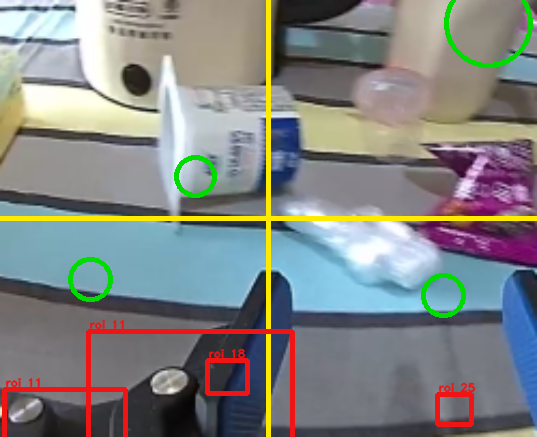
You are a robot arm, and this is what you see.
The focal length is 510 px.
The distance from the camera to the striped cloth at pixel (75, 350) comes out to 194 millimeters.
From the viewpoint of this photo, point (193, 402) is 84 millimeters away.
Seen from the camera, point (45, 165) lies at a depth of 262 millimeters.
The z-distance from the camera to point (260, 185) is 242 millimeters.
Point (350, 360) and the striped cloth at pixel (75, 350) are 111 millimeters apart.
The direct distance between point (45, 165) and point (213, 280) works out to 119 millimeters.
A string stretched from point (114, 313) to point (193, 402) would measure 135 millimeters.
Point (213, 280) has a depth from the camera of 222 millimeters.
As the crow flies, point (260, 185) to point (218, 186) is 21 millimeters.
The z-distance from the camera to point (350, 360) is 198 millimeters.
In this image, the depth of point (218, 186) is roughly 233 millimeters.
